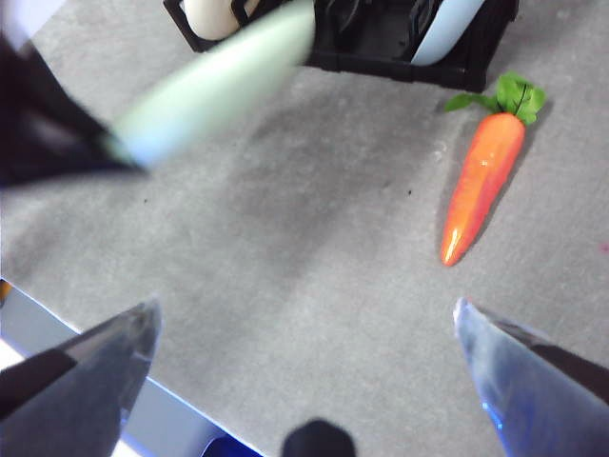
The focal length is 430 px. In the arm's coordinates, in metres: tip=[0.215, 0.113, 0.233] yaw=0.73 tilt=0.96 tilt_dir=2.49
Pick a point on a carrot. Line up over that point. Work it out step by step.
Carrot: at (481, 186)
Going straight down, the gripper lands at: (386, 422)
Offset right in the image ≈ 0.095 m
Offset up in the image ≈ 0.170 m
Image right, in the arm's axes = (cos(yaw), sin(yaw)) = (cos(0.73), sin(0.73)) = (0.745, 0.667)
Image up, in the arm's axes = (-sin(yaw), cos(yaw)) = (-0.667, 0.745)
Move = offset right × image right + offset up × image up = 0.095 × (0.745, 0.667) + 0.170 × (-0.667, 0.745) = (-0.043, 0.190) m
Goal = tip + move = (0.215, 0.113) + (-0.043, 0.190) = (0.172, 0.303) m
Distance to move = √((-0.043)² + 0.190²) = 0.195 m
Lined up to begin with (within 0.02 m)? 0.195 ≥ 0.02, so no
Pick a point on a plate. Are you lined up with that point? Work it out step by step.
Plate: at (214, 86)
Going straight down, the gripper lands at: (386, 422)
Offset right in the image ≈ -0.051 m
Offset up in the image ≈ 0.121 m
Image right, in the arm's axes = (cos(yaw), sin(yaw)) = (cos(0.73), sin(0.73)) = (0.745, 0.667)
Image up, in the arm's axes = (-sin(yaw), cos(yaw)) = (-0.667, 0.745)
Move = offset right × image right + offset up × image up = -0.051 × (0.745, 0.667) + 0.121 × (-0.667, 0.745) = (-0.119, 0.056) m
Goal = tip + move = (0.215, 0.113) + (-0.119, 0.056) = (0.096, 0.169) m
Distance to move = √((-0.119)² + 0.056²) = 0.132 m
Lined up (within 0.02 m)? 0.132 ≥ 0.02, so no
